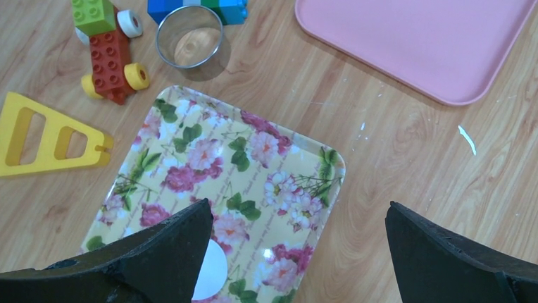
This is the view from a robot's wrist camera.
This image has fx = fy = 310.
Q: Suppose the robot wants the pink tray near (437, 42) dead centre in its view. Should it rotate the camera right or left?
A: right
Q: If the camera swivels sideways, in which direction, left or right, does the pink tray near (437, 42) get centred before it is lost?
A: right
